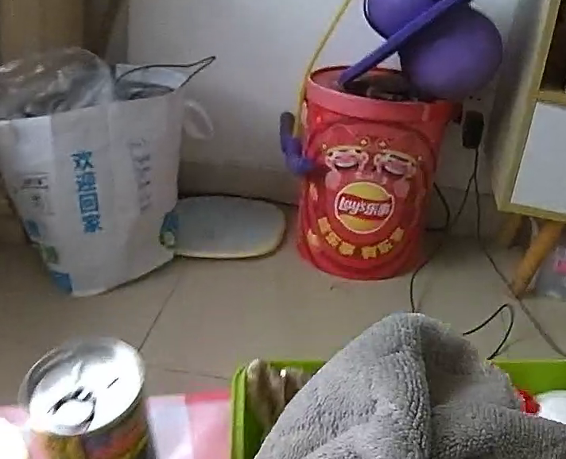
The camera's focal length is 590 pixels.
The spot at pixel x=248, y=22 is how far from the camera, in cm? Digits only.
118.3
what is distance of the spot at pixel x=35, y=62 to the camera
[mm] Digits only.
950
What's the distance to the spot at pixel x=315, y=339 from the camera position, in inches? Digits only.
37.7
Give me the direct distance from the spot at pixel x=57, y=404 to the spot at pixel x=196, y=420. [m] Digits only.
0.171
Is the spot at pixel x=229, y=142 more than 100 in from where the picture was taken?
no
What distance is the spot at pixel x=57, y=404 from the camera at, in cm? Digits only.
22.0
